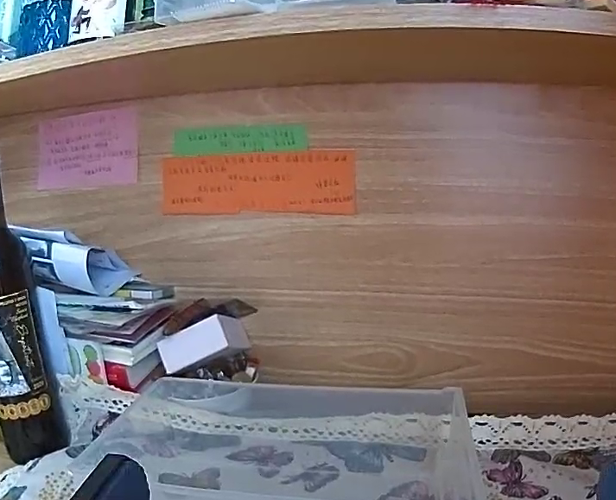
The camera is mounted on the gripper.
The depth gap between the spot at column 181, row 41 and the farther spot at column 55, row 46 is 2.5 inches.
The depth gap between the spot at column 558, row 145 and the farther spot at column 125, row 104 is 3.4 inches.
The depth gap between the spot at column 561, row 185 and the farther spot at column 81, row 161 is 4.2 inches.
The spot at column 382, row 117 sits 19.6 inches from the camera.
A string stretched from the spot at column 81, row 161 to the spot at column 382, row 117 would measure 13.4 inches.
